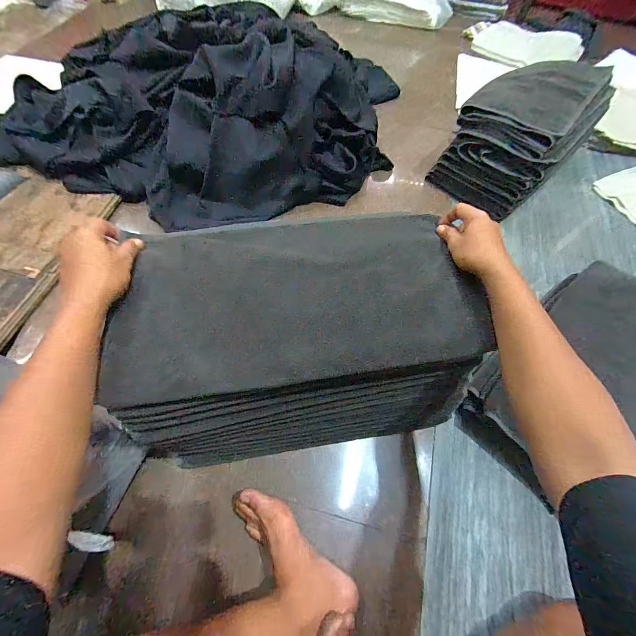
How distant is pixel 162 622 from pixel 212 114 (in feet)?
3.348

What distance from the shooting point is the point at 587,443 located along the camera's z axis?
0.266 m

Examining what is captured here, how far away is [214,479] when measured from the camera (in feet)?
1.819

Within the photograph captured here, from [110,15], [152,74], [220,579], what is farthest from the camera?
[110,15]

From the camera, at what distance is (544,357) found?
319 mm

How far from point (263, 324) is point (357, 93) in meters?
0.770

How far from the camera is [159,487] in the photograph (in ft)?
1.756

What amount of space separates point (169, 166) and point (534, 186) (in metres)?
0.937

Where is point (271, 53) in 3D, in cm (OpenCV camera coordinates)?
(-11.9, -67.5, 79.5)

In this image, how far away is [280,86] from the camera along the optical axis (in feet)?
2.501

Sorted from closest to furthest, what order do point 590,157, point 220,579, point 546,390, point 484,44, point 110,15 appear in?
point 546,390, point 220,579, point 590,157, point 484,44, point 110,15

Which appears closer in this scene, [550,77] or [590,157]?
[550,77]

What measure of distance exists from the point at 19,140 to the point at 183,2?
85.3 cm

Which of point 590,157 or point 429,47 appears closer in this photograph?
point 590,157

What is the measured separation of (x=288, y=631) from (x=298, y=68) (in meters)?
1.111

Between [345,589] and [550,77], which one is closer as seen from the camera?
[345,589]

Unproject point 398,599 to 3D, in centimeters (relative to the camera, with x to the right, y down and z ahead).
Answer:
(12.4, 43.6, 48.2)

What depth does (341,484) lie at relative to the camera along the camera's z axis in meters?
0.555

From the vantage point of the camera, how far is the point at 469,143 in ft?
2.719

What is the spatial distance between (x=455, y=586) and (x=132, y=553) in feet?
1.682

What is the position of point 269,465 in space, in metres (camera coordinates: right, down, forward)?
(-0.088, 0.267, 0.562)

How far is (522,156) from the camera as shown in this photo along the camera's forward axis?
767mm

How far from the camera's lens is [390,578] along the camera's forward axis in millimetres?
494
